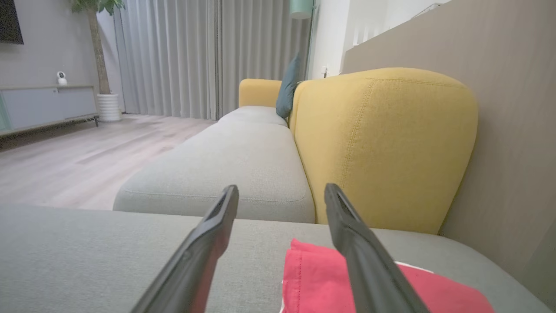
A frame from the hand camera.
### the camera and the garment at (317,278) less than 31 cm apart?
Yep

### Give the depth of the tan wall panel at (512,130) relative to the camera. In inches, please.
Approx. 15.7 in

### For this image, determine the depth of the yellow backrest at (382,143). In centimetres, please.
Approx. 45.1 cm

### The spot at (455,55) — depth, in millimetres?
Approx. 556 mm

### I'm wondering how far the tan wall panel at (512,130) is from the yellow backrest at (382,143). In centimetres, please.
Approx. 24.9 cm

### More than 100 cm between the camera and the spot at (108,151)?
Yep

